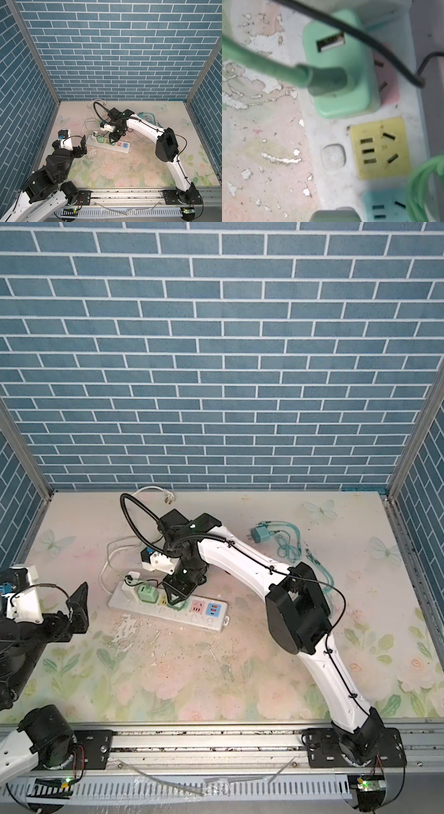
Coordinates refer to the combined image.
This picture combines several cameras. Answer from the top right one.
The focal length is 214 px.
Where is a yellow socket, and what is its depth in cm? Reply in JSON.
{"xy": [380, 147], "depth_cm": 13.5}
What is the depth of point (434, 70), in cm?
14.7
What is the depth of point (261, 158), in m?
0.199
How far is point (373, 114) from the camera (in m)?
0.133
